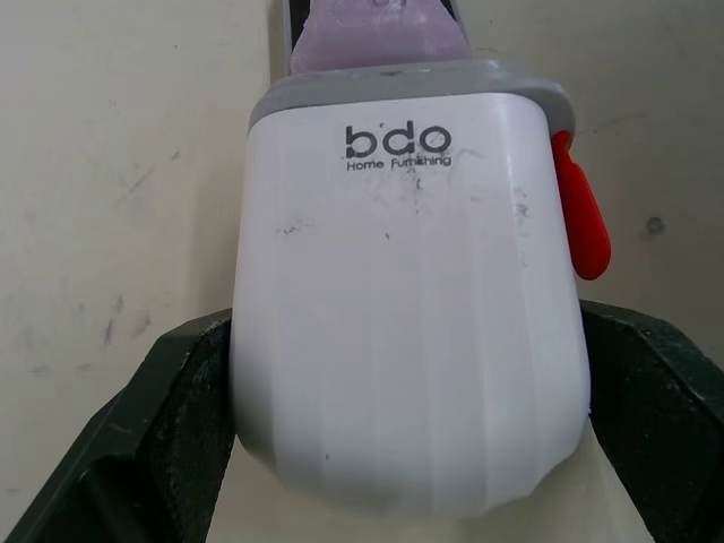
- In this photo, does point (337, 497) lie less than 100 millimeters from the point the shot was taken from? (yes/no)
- Yes
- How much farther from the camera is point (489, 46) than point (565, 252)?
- Point (489, 46) is farther by 59 millimeters.
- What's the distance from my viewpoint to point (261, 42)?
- 154 millimeters or so.
